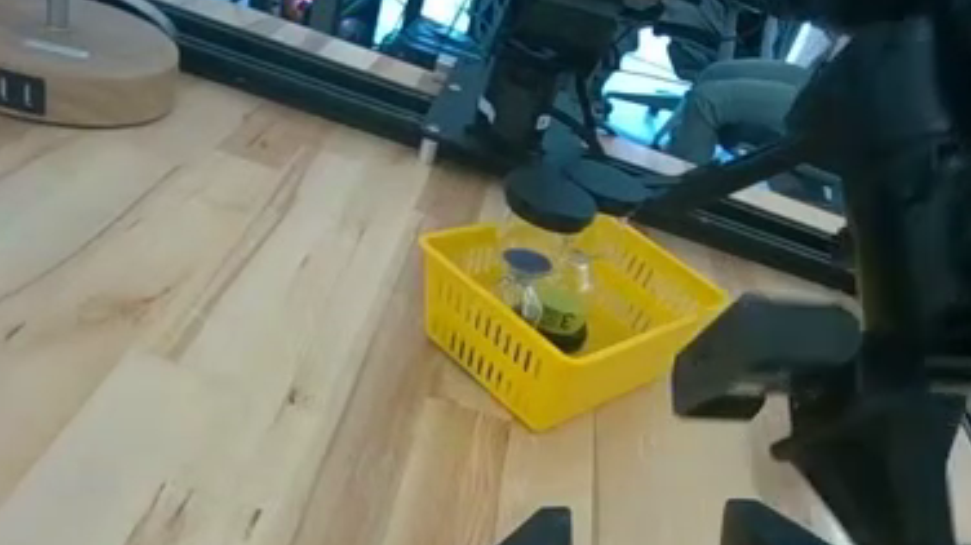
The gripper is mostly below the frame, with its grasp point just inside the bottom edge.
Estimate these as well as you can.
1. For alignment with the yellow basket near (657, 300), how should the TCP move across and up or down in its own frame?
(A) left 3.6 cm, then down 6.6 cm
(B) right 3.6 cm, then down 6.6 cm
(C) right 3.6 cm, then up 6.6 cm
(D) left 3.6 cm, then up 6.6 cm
B
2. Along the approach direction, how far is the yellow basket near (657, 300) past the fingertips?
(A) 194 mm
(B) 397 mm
B
